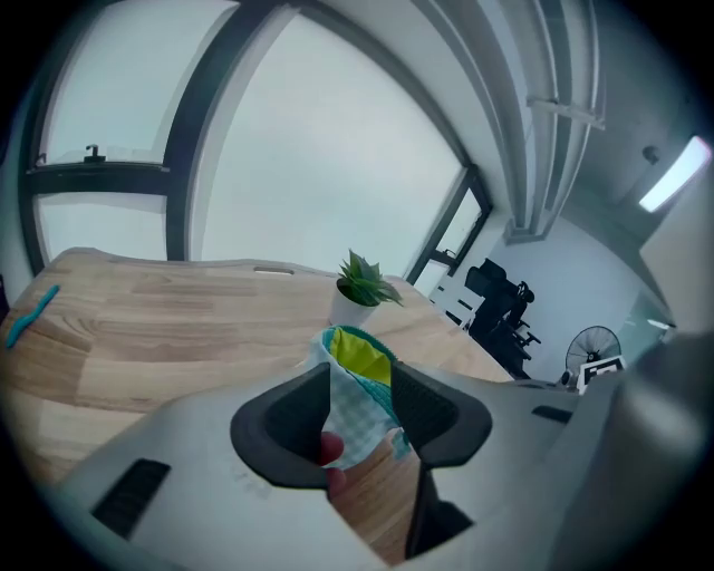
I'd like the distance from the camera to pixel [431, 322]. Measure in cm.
61.2 centimeters
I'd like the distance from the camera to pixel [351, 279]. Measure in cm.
34.6 centimeters
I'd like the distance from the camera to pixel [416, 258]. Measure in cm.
152.7 centimeters
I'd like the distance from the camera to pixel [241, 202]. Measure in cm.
59.6 centimeters
